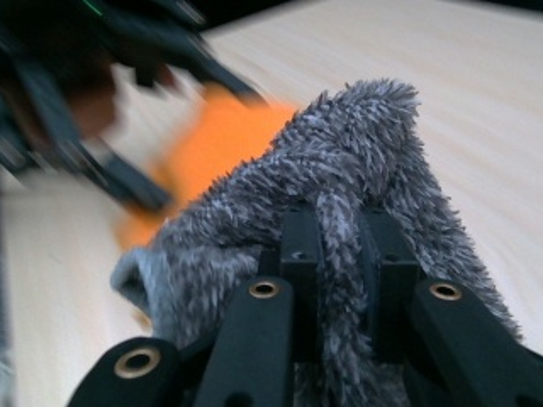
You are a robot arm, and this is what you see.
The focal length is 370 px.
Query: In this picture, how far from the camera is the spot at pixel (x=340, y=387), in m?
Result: approximately 0.071 m
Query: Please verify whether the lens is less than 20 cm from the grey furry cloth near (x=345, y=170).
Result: yes
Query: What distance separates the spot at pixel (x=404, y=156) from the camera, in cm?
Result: approximately 9.6 cm
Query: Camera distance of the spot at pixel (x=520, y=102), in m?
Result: approximately 0.304 m
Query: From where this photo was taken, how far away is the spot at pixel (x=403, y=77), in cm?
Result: approximately 36.7 cm
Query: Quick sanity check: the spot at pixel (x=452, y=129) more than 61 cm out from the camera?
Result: no
